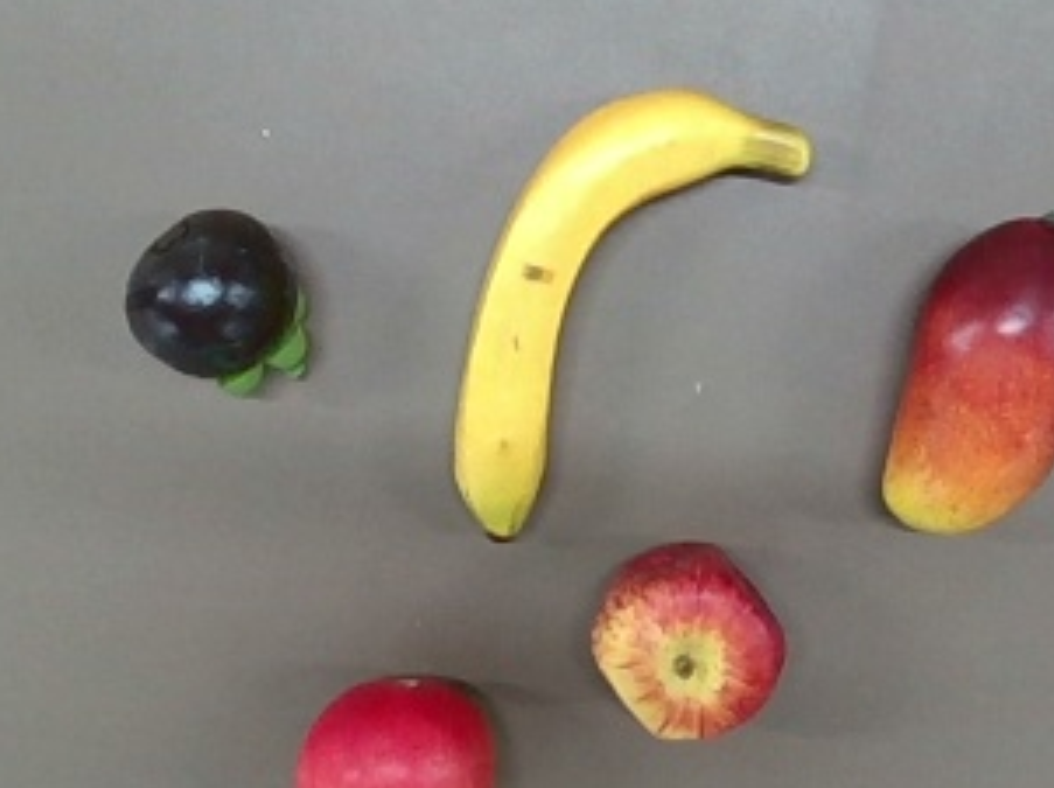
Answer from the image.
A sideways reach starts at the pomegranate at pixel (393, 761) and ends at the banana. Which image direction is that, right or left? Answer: right
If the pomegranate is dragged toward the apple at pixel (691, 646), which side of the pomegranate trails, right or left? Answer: left
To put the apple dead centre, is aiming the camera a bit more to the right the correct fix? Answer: yes
